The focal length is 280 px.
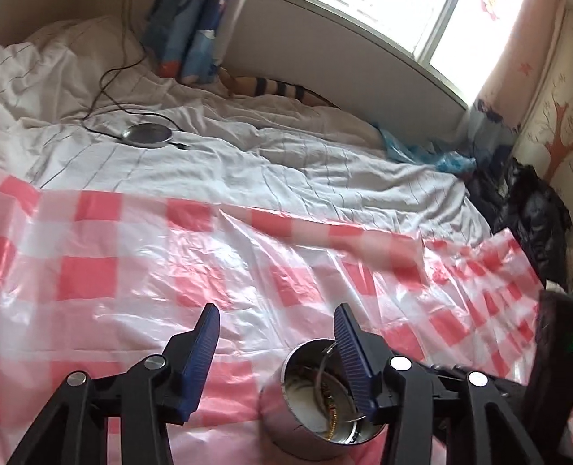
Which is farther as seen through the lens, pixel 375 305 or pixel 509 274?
pixel 509 274

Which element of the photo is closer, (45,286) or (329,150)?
(45,286)

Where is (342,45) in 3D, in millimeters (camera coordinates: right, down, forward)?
(219, -705, 855)

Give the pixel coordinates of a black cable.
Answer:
[102,89]

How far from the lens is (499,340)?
364mm

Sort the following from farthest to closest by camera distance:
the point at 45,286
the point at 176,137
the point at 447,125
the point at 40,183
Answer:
the point at 447,125 → the point at 176,137 → the point at 40,183 → the point at 45,286

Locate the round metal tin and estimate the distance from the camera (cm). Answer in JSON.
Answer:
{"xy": [315, 410], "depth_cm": 19.2}

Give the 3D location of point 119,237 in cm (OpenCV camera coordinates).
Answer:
(-17.0, 0.4, 24.5)

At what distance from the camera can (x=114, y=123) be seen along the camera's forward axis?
44.5 cm

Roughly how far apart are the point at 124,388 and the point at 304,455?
171mm

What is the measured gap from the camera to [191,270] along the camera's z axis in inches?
10.36

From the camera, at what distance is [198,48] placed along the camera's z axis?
1.970 feet

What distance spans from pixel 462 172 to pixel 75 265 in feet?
4.071

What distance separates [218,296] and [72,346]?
147mm

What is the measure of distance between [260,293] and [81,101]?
57.5 cm

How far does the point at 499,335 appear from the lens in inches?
14.80

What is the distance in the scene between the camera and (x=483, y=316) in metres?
0.391

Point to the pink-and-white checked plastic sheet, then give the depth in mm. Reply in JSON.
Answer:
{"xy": [97, 235], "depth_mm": 234}

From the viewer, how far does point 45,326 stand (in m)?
0.140

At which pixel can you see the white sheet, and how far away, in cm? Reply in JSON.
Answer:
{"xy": [232, 164], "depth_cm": 50.3}

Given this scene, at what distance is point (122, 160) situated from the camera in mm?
371

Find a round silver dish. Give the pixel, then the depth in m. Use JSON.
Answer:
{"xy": [147, 135], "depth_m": 0.451}
